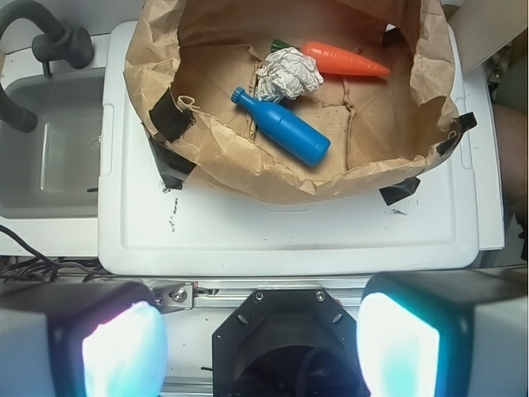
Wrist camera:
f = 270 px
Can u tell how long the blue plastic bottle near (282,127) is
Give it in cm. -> about 11.3 cm
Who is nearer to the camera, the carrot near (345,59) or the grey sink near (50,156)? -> the carrot
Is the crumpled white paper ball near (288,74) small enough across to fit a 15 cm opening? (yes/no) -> yes
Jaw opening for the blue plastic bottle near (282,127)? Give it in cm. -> about 3.3 cm
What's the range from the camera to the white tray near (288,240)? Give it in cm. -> about 28.6 cm
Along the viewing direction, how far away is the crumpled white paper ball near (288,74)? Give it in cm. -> about 26.0 cm
